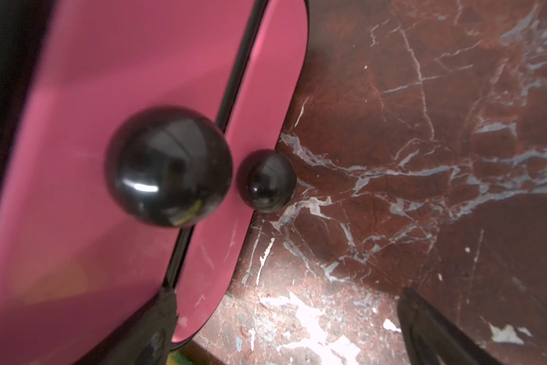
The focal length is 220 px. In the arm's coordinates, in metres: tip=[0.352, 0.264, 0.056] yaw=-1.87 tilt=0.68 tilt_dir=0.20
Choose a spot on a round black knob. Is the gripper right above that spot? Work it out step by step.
Round black knob: pixel (167, 158)
Going straight down, the gripper lands at: (312, 267)
Error right in the picture ≈ -0.014 m
Error up in the picture ≈ 0.049 m
Picture right, in the arm's axes = (cos(yaw), sin(yaw)) = (cos(-1.87), sin(-1.87)) = (-0.295, -0.956)
Picture up, in the arm's axes = (-sin(yaw), cos(yaw)) = (0.956, -0.295)
Move = error right * picture right + error up * picture up = -0.014 * (-0.295, -0.956) + 0.049 * (0.956, -0.295) = (0.051, -0.001) m
Target = tip + move = (0.352, 0.264) + (0.051, -0.001) = (0.403, 0.263) m
Length of the move = sqrt(0.051^2 + (-0.001)^2) = 0.051 m
Lined up (within 0.02 m)? 0.051 >= 0.02, so no
